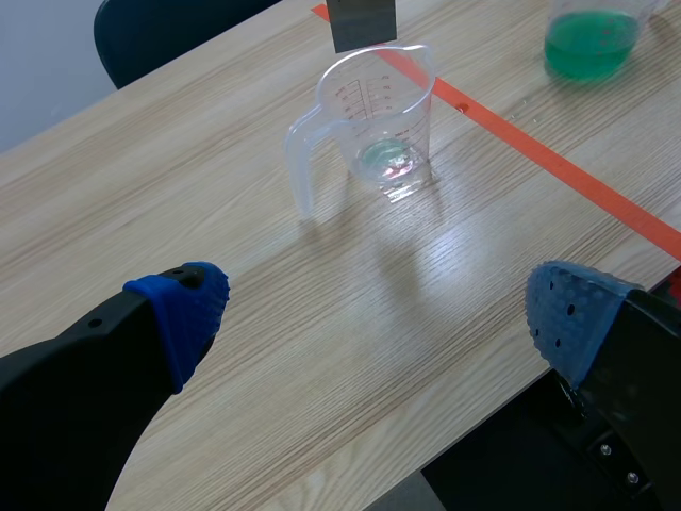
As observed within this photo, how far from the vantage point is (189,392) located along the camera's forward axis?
31.1 centimetres

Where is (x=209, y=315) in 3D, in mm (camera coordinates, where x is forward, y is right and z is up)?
(102, -33, -13)

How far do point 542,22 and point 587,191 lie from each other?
23.9 cm

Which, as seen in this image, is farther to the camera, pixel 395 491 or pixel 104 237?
pixel 104 237

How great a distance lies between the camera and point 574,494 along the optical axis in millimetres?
412

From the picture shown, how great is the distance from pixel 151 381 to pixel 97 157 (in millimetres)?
507

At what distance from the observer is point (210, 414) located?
299 mm

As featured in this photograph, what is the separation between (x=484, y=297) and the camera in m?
0.301

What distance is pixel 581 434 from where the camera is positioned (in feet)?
1.410

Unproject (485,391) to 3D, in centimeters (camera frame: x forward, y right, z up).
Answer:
(26.8, 9.1, -8.2)

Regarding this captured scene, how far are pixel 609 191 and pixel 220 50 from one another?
50.4 cm

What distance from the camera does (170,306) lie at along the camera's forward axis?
8.9cm

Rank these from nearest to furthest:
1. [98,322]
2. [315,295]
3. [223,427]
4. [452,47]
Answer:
[98,322]
[223,427]
[315,295]
[452,47]

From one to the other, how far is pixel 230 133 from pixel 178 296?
1.356ft

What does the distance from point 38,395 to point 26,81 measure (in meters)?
0.918

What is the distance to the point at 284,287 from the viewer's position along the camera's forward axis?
34.2 cm

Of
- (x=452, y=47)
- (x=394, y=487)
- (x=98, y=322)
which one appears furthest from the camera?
(x=452, y=47)

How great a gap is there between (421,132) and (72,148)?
1.457ft

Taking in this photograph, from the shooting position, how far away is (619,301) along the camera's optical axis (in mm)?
78

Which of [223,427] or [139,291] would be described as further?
[223,427]

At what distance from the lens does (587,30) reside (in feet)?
1.175

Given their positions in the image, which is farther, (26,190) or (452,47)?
(26,190)

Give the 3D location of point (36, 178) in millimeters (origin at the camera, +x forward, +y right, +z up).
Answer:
(499, -371, 103)
